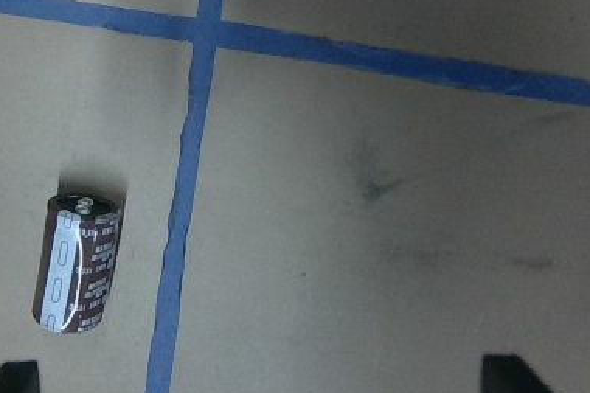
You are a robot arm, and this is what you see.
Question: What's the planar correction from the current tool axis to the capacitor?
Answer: 5.8 cm left; 0.3 cm up

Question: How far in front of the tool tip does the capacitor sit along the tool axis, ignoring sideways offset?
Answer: ~12.2 cm

